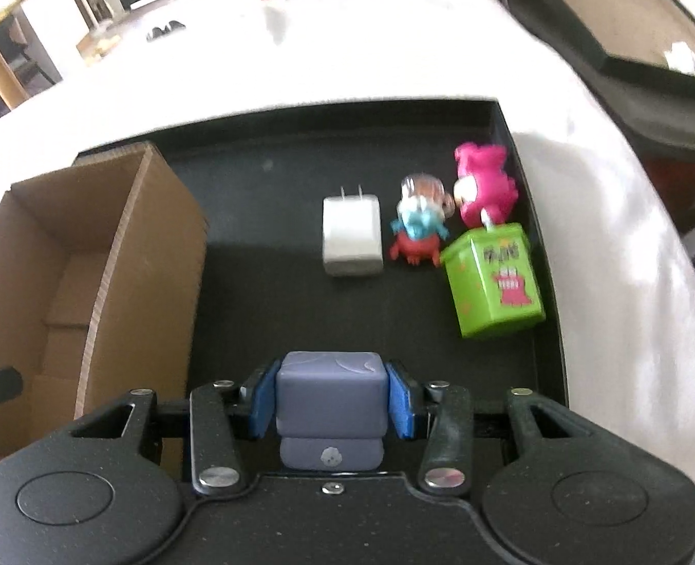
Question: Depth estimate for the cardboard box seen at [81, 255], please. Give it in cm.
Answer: 25.5 centimetres or so.

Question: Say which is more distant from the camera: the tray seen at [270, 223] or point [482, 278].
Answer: The tray seen at [270, 223].

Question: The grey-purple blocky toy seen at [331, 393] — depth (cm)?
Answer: Close to 11.4 centimetres.

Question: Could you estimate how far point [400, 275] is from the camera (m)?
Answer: Point [400, 275] sits about 0.226 metres away.

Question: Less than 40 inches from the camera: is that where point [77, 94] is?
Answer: Yep

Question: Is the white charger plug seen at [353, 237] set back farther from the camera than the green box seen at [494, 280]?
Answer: Yep

